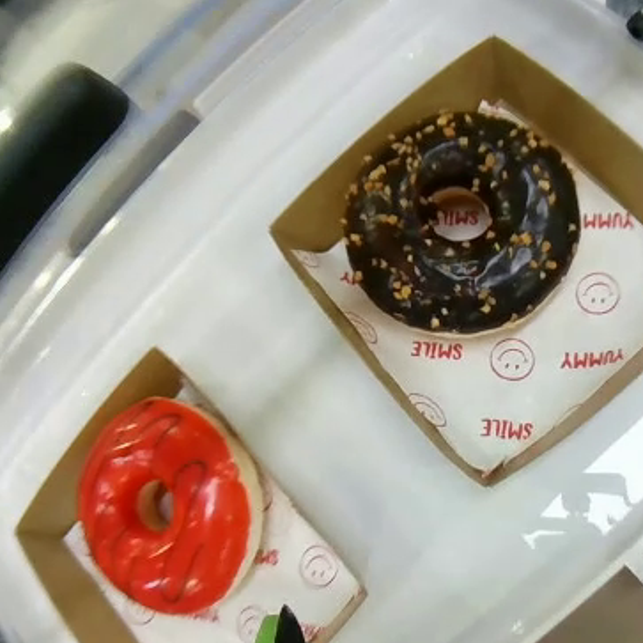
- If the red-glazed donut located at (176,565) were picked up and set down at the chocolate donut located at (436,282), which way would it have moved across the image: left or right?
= right
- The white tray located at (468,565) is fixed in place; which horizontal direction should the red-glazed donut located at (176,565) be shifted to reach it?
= right
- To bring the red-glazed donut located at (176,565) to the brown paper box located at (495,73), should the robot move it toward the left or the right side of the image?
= right
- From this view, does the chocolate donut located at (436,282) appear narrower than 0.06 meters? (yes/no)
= No.
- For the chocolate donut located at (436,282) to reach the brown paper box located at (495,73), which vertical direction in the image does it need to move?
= up
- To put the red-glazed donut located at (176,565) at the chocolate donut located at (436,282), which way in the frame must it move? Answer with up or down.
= up
